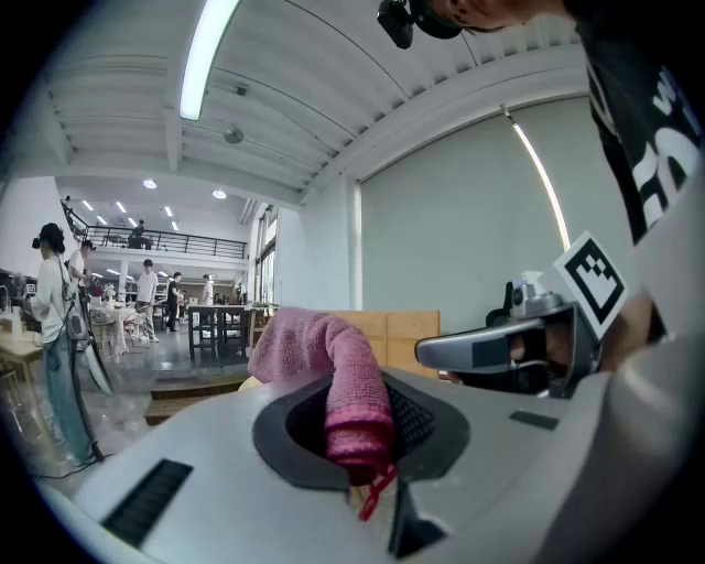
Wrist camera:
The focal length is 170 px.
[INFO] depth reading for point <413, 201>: 144 cm
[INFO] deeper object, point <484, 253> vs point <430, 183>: Point <430, 183>
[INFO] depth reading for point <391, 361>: 121 cm
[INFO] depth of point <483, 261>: 102 cm
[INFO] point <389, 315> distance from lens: 128 cm
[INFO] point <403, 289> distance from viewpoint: 146 cm
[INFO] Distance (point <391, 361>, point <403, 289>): 63 cm
